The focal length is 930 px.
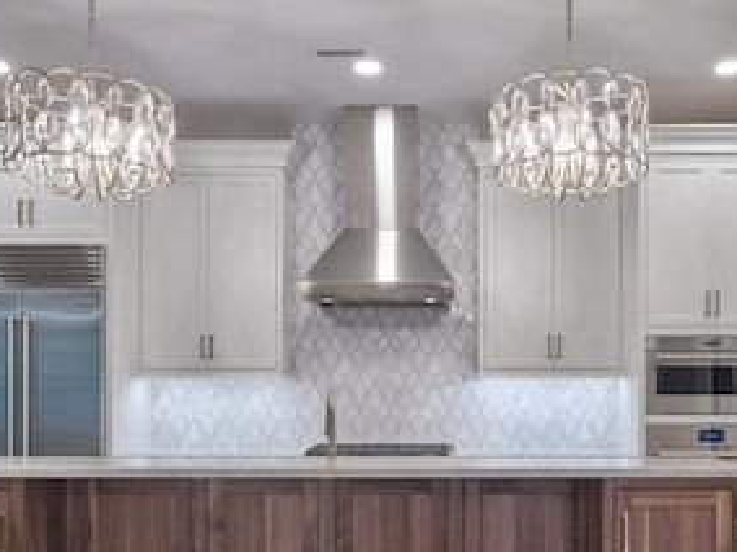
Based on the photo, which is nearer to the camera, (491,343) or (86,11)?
(86,11)

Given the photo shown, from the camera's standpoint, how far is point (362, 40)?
14.4ft

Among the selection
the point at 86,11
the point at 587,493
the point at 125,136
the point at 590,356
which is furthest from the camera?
the point at 590,356

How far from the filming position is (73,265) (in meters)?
5.15

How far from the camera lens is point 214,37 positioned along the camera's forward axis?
4.40 metres

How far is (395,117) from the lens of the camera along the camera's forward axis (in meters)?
5.34

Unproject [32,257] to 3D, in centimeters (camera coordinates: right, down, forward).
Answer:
(-179, -8, 516)

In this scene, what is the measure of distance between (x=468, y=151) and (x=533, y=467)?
3.06 metres

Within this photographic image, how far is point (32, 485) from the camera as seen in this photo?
274 centimetres

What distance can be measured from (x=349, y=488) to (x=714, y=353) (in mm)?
2831

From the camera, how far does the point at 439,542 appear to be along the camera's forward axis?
9.50ft

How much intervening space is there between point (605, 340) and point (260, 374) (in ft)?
6.33

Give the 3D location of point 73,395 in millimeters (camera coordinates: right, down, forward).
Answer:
(-1556, 646, 5003)

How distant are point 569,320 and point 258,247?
1.78 meters

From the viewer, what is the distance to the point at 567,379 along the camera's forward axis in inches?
210

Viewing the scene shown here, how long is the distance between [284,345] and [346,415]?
598 millimetres

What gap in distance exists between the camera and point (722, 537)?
2591 mm

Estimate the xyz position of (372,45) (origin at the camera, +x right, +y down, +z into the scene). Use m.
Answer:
(0.03, -1.04, 4.45)

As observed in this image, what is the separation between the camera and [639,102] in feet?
10.1

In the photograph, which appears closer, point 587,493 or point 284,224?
point 587,493

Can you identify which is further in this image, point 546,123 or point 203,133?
point 203,133

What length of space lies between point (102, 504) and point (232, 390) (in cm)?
258

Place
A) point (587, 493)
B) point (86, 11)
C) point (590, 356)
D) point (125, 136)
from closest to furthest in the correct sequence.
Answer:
1. point (587, 493)
2. point (125, 136)
3. point (86, 11)
4. point (590, 356)
